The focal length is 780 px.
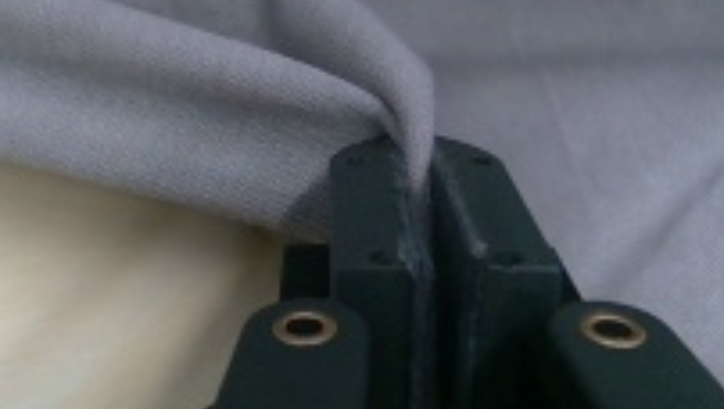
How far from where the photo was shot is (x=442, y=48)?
0.469 ft

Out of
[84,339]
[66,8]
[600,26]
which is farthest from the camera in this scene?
[600,26]

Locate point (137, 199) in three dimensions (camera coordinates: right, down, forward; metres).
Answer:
(-0.037, -0.001, 0.128)

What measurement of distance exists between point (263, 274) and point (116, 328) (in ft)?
0.090

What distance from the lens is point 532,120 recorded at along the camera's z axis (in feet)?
0.436

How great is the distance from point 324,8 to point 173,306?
0.175 feet

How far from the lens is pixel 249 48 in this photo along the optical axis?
0.104m

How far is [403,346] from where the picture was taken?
8.0cm

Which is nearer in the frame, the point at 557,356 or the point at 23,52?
the point at 557,356

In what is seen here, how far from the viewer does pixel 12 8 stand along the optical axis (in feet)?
0.329

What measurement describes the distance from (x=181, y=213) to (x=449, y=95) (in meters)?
0.050

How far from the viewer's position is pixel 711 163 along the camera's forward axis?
0.130 meters

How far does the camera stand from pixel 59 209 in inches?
5.18

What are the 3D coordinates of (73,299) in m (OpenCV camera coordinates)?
(-0.047, 0.015, 0.126)

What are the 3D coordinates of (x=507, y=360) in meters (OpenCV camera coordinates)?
(0.014, 0.015, 0.079)

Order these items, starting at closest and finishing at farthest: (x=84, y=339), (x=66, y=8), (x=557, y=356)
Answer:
(x=557, y=356) → (x=66, y=8) → (x=84, y=339)

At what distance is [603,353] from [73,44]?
0.076 m

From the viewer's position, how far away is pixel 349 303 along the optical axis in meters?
0.078

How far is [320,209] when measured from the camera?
10.5 centimetres

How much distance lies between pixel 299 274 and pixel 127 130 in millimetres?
34

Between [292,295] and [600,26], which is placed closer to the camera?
[292,295]

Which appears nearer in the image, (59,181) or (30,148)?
(30,148)

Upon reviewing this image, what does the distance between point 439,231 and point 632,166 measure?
49 millimetres
